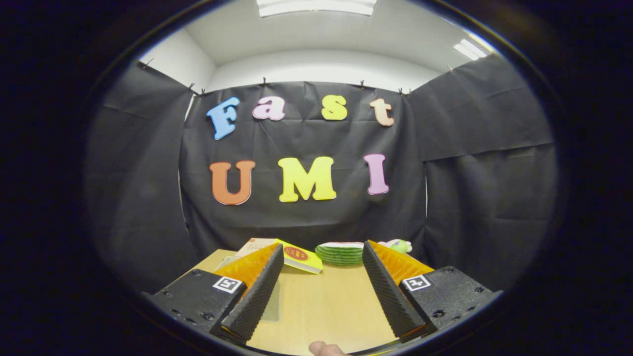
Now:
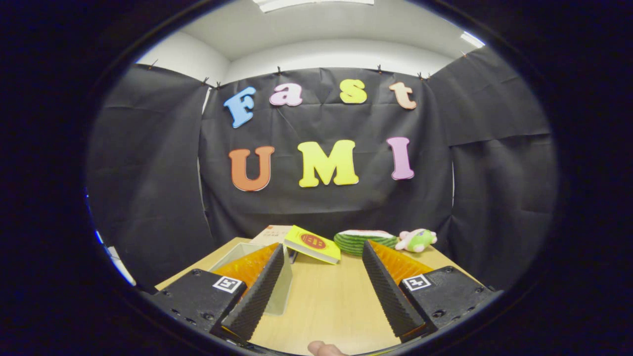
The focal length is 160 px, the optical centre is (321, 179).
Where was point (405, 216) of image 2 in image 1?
[380, 228]
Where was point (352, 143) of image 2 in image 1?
[330, 160]
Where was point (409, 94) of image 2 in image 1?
[388, 110]
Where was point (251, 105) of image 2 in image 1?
[234, 116]
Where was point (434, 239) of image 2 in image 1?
[409, 248]
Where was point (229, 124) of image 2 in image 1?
[211, 136]
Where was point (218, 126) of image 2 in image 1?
[200, 136]
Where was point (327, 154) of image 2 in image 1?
[307, 170]
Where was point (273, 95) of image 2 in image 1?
[256, 108]
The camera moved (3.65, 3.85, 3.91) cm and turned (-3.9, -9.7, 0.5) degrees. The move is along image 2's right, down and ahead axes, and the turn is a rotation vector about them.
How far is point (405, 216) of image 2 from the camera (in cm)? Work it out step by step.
In image 1: (380, 228)
Lens distortion: too large to triangulate
Estimated depth ≈ 88.7 cm
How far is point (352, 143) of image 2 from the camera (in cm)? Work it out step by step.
In image 1: (330, 160)
Lens distortion: too large to triangulate
Estimated depth ≈ 92.3 cm
